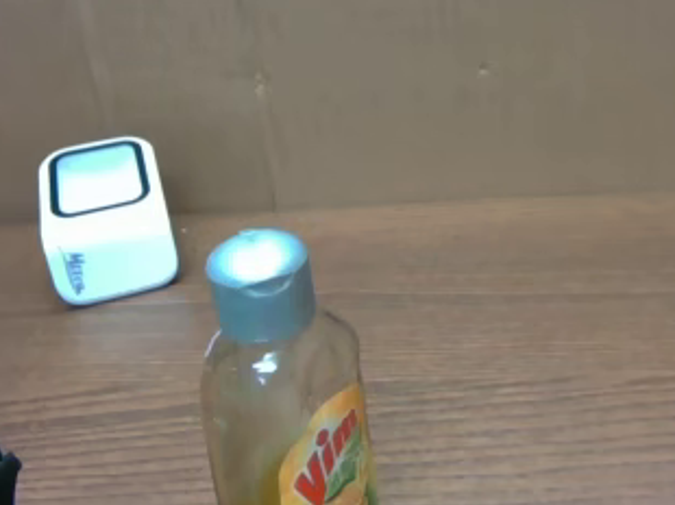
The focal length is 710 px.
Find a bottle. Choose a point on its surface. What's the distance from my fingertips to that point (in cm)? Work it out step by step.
Where the fingertips would meet: pixel (386, 482), depth ≈ 9.5 cm
Bottle: pixel (279, 377), depth ≈ 21.5 cm
Ahead = object depth − fingertip depth = 21.5 − 9.5 = 12.0 cm
Right of the fingertips ≈ -3.3 cm
Down from the fingertips ≈ 1.2 cm
Total distance = √(ahead² + right² + down²) = √(12.0² + (-3.3)² + 1.2²) = 12.5 cm
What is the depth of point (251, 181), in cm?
65.6
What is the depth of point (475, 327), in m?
0.453
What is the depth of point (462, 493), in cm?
33.2
